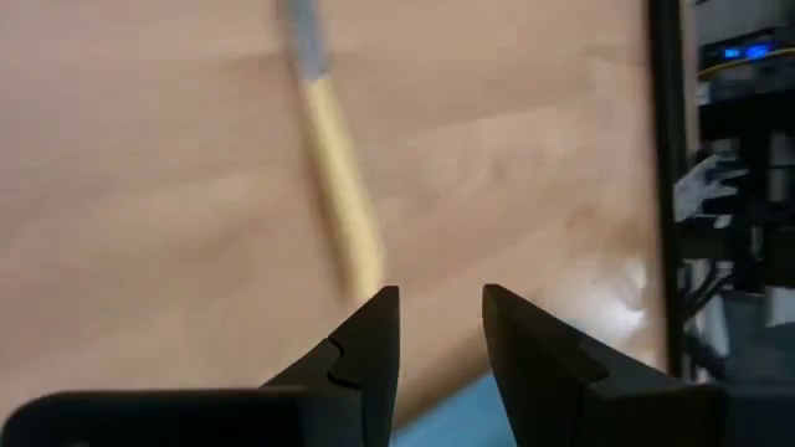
(1) Which way should I jog the tool to line it up with the yellow handle at (337, 186), left or right?
Solution: Left.
(2) If the hand keeps moving straight where it points, how far until the fingertips are level with the yellow handle at (337, 186)? Roughly is fine.
Solution: 102 mm.
